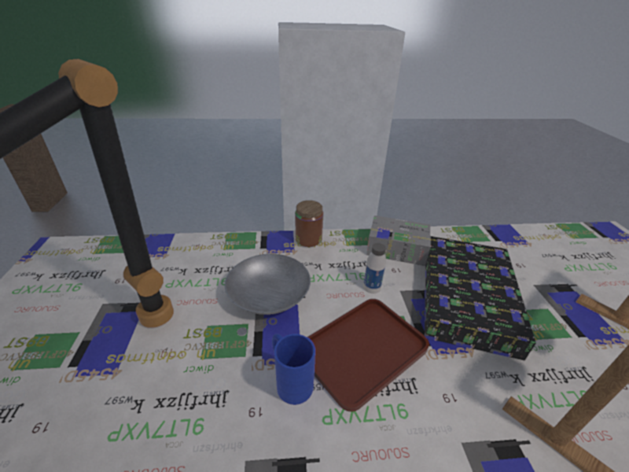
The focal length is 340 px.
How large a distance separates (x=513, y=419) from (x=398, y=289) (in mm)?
331

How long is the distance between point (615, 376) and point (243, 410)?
53.3 centimetres

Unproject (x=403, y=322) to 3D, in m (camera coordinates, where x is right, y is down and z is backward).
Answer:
(0.188, 0.182, -0.720)

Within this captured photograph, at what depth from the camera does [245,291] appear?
0.792m

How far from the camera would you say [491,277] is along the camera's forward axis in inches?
30.63

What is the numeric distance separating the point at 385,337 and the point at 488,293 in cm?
24.9

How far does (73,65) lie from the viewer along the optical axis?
452 mm

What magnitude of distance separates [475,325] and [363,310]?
0.225m

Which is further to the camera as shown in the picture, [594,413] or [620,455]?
[620,455]

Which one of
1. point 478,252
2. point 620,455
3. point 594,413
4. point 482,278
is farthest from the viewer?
point 478,252

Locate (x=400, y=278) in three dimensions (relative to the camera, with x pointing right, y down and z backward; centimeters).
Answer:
(21.4, 10.7, -84.9)

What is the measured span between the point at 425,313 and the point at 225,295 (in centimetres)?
45.2

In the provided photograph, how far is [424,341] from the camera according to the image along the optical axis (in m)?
0.684

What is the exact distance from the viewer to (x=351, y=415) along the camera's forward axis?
1.876ft

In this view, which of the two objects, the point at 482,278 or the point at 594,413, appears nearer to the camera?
the point at 594,413

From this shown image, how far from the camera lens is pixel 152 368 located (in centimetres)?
63.2

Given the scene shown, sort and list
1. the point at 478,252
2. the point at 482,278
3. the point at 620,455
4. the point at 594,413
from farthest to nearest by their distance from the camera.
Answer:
the point at 478,252 → the point at 482,278 → the point at 620,455 → the point at 594,413

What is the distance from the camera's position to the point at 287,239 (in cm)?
97.0

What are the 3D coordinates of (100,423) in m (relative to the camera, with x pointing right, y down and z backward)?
(-0.346, 0.303, -0.551)

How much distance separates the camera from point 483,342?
2.192ft

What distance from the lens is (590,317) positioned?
2.502 feet

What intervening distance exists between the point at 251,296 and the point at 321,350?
0.690ft
